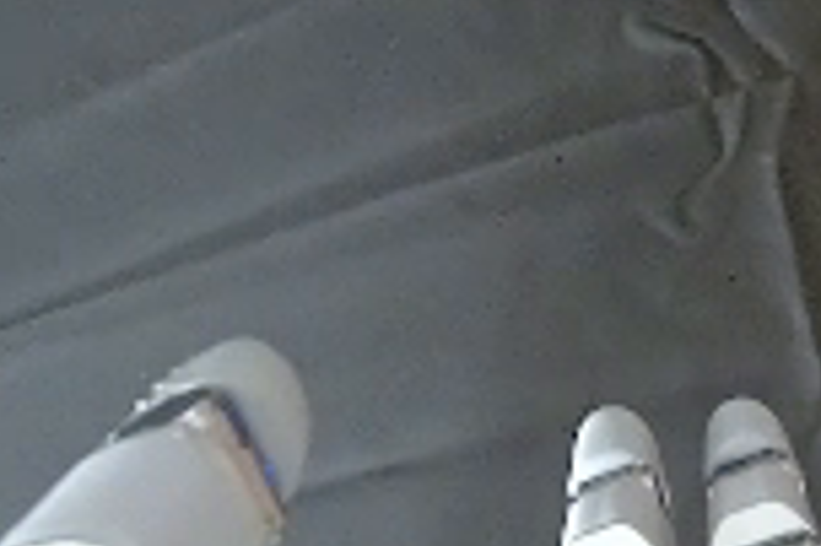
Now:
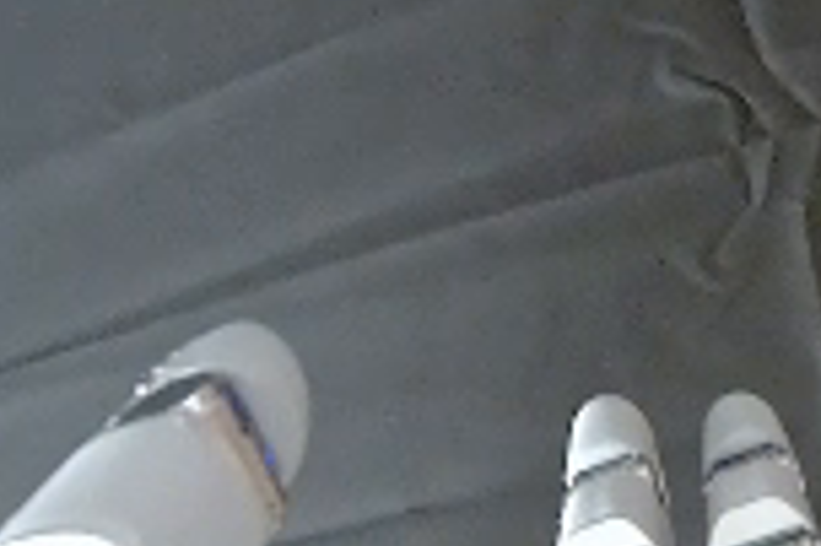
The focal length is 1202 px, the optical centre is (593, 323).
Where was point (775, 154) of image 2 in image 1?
[746, 106]
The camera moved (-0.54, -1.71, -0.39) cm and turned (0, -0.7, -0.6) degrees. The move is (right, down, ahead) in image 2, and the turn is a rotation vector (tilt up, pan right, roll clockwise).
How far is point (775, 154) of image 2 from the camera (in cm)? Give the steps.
Same point in image 1: (746, 106)
Lens distortion: small, but non-square pixels can throw off triangulation
Depth ~ 50.8 cm
